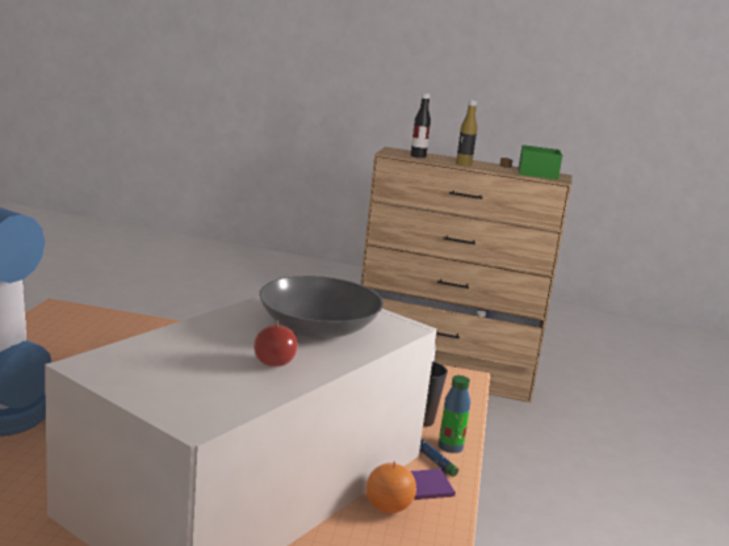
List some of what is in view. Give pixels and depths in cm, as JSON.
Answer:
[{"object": "bowl", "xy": [321, 305], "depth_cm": 136.2}, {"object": "bottle", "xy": [455, 416], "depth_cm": 141.4}, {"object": "tile", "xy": [432, 484], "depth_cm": 132.6}, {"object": "marker", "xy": [438, 458], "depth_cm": 138.8}]

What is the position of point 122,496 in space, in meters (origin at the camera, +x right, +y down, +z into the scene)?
(-0.297, 0.276, 1.053)

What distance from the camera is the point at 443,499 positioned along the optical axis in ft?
4.286

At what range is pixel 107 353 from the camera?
3.765ft

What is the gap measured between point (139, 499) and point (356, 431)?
32.8 cm

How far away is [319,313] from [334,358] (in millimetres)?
158

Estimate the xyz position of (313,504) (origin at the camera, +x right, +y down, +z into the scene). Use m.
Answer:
(-0.071, 0.323, 1.189)

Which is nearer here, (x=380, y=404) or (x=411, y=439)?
(x=380, y=404)

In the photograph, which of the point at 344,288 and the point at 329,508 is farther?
the point at 344,288

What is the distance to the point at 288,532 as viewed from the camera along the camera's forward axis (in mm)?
1157

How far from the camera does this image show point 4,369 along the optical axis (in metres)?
1.309

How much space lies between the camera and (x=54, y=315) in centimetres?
180.0

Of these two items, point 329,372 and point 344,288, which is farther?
point 344,288

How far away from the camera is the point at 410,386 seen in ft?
4.343

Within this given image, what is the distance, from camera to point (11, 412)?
135.0cm

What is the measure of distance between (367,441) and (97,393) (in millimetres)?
409

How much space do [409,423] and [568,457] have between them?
1652 millimetres

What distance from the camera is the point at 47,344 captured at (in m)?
1.669
